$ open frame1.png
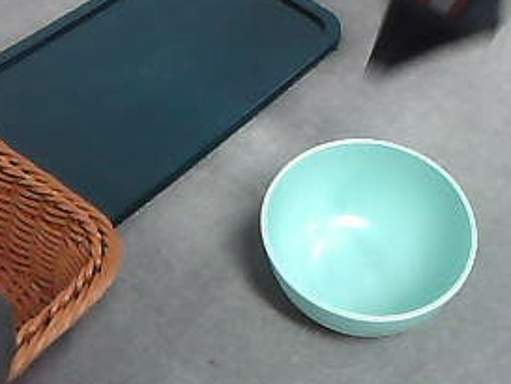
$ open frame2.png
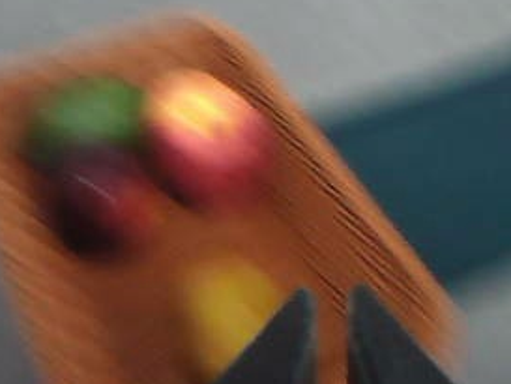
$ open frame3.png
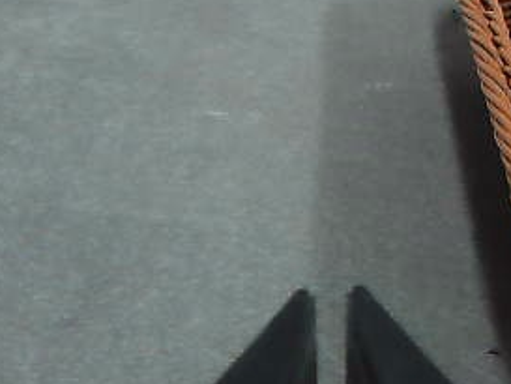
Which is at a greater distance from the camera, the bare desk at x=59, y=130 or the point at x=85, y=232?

It would be the bare desk at x=59, y=130.

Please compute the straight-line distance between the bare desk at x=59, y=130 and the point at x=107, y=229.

About 6.8 cm, straight-line.

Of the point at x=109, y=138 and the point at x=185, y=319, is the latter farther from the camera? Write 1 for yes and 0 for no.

0

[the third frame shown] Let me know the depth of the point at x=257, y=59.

Looks like 41.8 cm.

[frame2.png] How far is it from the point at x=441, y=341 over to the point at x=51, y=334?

19.3 cm

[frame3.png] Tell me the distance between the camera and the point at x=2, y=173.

It's about 33.9 cm away.

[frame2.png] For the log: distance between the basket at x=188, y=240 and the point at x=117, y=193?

About 6.3 cm, straight-line.

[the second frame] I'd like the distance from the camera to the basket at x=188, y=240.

It's roughly 53.9 cm from the lens.

